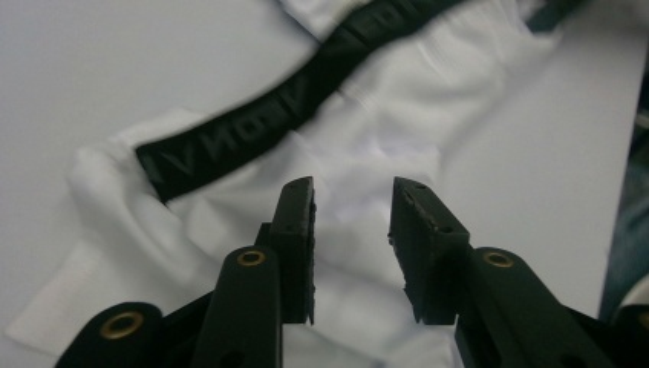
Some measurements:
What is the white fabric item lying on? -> It is lying on a pale, flat surface that looks like a tabletop.
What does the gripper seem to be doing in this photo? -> It seems to be reaching toward a piece of clothing, perhaps to pick it up or fold it.
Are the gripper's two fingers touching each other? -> No, there is a gap between the two fingers.
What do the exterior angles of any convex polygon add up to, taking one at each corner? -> They add up to 360 degrees.
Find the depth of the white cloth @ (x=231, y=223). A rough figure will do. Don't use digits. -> One hundred seventy-nine millimetres.
